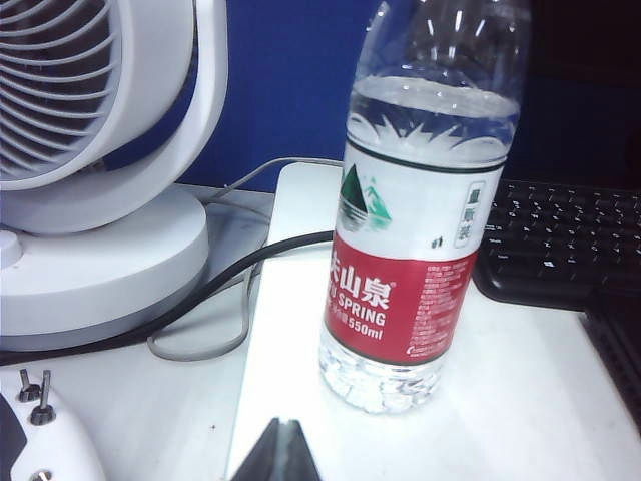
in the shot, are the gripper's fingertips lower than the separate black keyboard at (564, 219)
Yes.

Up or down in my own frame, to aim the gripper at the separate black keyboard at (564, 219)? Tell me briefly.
Shift down.

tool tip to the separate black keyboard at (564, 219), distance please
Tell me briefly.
roughly 32.2 centimetres

